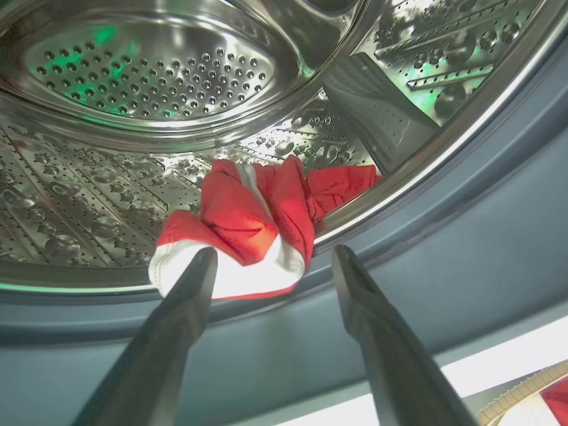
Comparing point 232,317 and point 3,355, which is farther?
point 232,317

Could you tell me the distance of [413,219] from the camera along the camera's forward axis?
16.8 centimetres

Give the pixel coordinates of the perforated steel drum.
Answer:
(149, 64)

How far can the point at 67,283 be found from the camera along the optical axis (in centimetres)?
18.9

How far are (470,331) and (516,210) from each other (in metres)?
0.057

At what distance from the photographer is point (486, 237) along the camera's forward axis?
0.444 feet

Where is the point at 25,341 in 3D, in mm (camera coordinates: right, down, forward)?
(-143, 71, 152)

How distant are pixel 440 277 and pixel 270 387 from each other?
112 mm

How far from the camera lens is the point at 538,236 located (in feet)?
0.386

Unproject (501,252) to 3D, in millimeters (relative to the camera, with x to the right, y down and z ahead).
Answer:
(95, 17, 129)

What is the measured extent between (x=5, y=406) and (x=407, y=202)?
230 millimetres

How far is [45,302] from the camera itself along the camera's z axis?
0.173m

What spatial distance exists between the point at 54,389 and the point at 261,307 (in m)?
0.120

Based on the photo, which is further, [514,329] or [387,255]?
[387,255]

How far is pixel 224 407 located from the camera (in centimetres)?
16.5

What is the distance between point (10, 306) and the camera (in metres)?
0.160

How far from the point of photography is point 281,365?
0.176 m
